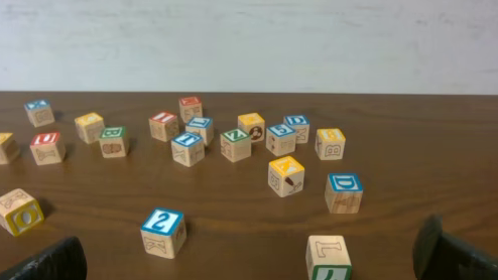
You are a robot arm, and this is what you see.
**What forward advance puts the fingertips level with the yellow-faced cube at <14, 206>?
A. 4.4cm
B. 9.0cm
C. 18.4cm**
C.

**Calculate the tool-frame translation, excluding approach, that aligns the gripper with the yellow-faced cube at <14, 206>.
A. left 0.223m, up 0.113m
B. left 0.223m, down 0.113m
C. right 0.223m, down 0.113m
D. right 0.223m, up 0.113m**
B.

